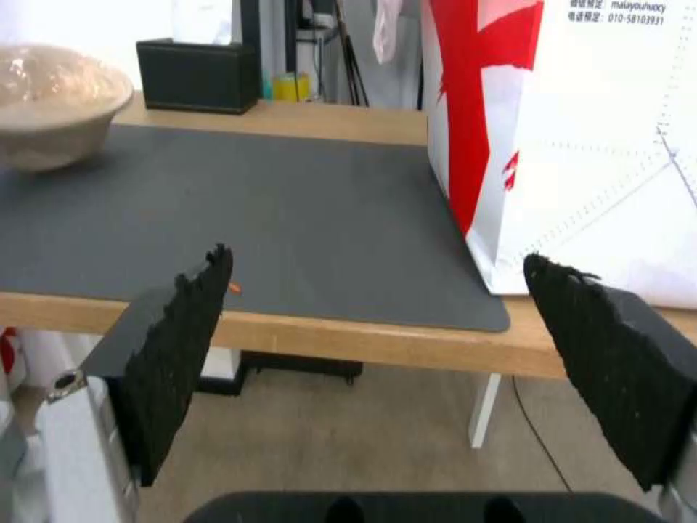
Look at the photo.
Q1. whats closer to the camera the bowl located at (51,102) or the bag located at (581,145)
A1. The bag, it seems.

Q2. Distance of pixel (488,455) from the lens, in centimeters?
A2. I'd say 137.1 cm.

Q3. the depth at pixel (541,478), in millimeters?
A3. 1319 mm from the camera.

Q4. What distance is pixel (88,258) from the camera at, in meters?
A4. Close to 0.324 m.

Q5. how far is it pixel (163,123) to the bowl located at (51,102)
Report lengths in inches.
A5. Roughly 7.3 in in a straight line.

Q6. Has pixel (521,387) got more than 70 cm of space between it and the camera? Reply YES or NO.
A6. YES

